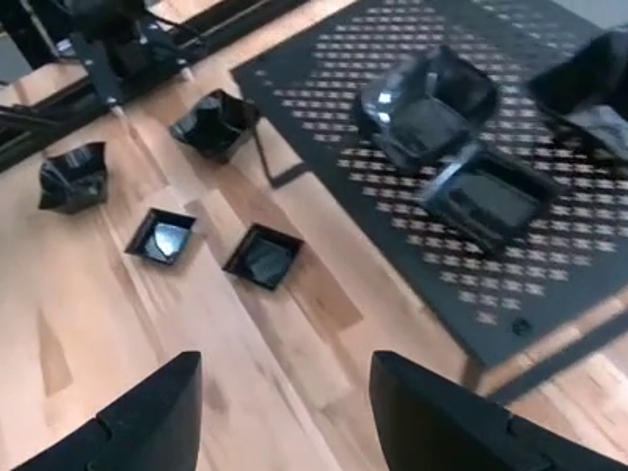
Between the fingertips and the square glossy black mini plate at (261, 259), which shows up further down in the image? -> the fingertips
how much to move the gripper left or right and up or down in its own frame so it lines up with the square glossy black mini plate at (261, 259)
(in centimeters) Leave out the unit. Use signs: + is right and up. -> [0.5, -10.1]
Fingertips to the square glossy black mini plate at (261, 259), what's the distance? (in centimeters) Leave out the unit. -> 40.0
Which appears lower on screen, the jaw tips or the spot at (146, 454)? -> the spot at (146, 454)
